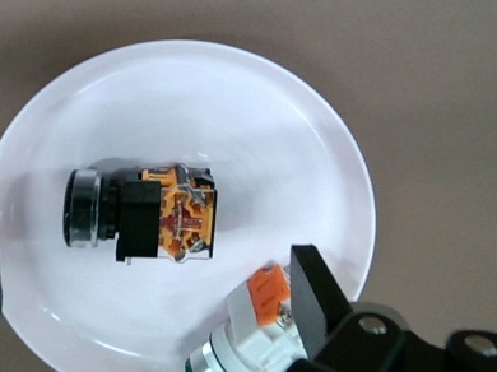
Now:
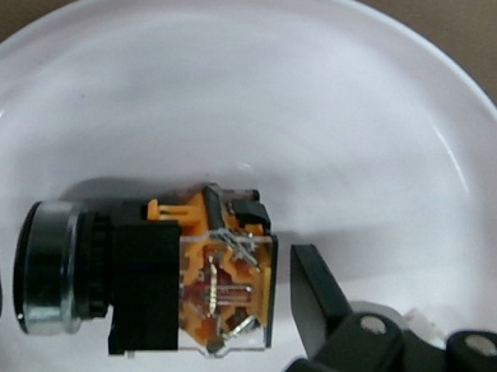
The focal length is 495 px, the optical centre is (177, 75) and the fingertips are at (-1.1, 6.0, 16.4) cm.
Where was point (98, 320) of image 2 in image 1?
[110, 240]
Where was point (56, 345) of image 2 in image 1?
[86, 255]
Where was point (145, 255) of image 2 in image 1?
[140, 199]
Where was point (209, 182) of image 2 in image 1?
[180, 162]
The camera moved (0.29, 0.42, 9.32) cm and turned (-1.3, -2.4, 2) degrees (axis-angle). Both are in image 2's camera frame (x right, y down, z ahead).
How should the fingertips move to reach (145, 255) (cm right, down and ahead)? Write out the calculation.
In image 1: (140, 199)
Lens distortion: small
Corrected for the turn = (140, 199) rotated by (1.3, 2.4, -2) degrees = (165, 188)
Parallax in y = 188 - 255 = -67 px
Pixels from centre = 188 - 75 = 113 px
Depth = (focal length * move down - pixels from centre * move ahead) / parallax = (495 * 0.42 - 113 * 9.32) / (-67) = (207.9 - 1053.16) / (-67) = -845.26 / (-67) = 12.6 cm
Right of the camera = (x - centre x) * depth / focal length = (145 - 177) * 12.6 / 495 = -0.8 cm
Down from the camera = (y - centre y) * depth / focal length = (255 - 75) * 12.6 / 495 = 4.6 cm
From the fingertips = (right, down, depth) - fingertips = (-0.8, 4.6, 12.6) - (-1.1, 6.0, 16.4) = (0.3, -1.4, -3.8) cm
Between the fingers? no
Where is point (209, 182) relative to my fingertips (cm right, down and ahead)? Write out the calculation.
In image 1: (180, 162)
Lens distortion: small
Corrected for the turn = (180, 162) rotated by (1.3, 2.4, -2) degrees = (204, 150)
Parallax in y = 150 - 182 = -32 px
Pixels from centre = 150 - 75 = 75 px
Depth = (focal length * move down - pixels from centre * move ahead) / parallax = (495 * 0.42 - 75 * 9.32) / (-32) = (207.9 - 699) / (-32) = -491.1 / (-32) = 15.3 cm
Right of the camera = (x - centre x) * depth / focal length = (209 - 177) * 15.3 / 495 = 1.0 cm
Down from the camera = (y - centre y) * depth / focal length = (182 - 75) * 15.3 / 495 = 3.3 cm
From the fingertips = (right, down, depth) - fingertips = (1.0, 3.3, 15.3) - (-1.1, 6.0, 16.4) = (2.1, -2.7, -1.1) cm
Between the fingers? no
